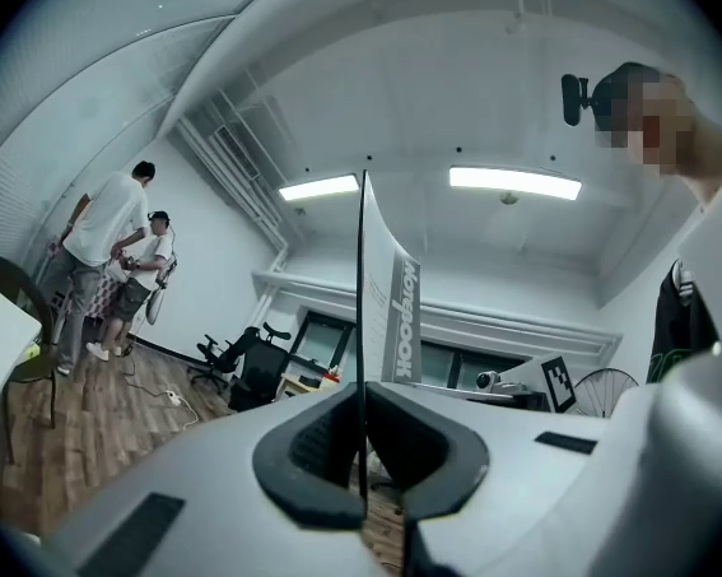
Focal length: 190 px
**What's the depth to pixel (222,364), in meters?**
About 2.164 m.

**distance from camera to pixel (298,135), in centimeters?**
About 210.7 cm.

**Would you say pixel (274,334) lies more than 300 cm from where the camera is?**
No.

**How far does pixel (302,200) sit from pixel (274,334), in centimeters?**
About 234.6 cm.

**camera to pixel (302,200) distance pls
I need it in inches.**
About 122.0 in.

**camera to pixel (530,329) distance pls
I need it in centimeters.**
About 166.9 cm.

